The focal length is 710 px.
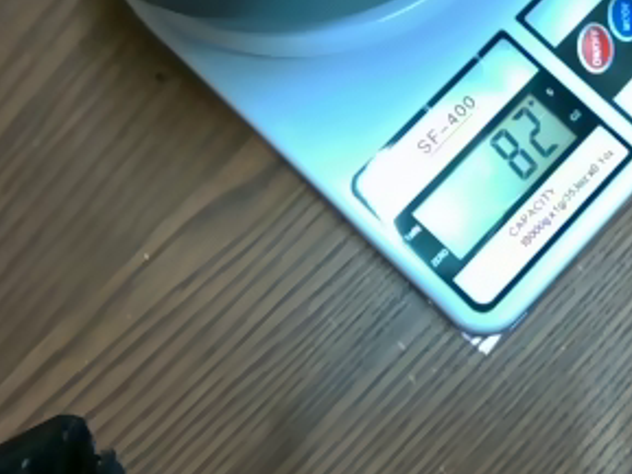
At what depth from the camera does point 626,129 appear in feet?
0.650

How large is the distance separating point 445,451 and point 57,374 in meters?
0.122

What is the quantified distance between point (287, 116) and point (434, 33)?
0.051 meters

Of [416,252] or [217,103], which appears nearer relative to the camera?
[416,252]

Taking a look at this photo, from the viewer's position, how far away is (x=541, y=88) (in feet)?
0.668

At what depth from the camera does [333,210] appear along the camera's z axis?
0.756 ft

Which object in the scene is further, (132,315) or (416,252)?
(132,315)

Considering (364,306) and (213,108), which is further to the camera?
(213,108)

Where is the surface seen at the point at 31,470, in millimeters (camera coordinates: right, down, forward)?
(-32, 27, 90)

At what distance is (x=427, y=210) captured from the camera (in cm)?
20.5

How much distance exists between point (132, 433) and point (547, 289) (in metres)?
0.133

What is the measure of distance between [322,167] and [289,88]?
2.7 centimetres

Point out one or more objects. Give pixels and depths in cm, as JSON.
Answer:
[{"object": "scale", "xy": [490, 160], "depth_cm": 20.4}]

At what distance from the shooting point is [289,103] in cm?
21.8

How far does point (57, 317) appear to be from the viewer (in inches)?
9.61

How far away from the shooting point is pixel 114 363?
236 millimetres

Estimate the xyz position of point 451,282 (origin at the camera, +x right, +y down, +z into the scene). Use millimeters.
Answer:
(39, 13, 201)

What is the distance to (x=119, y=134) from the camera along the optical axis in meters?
0.254
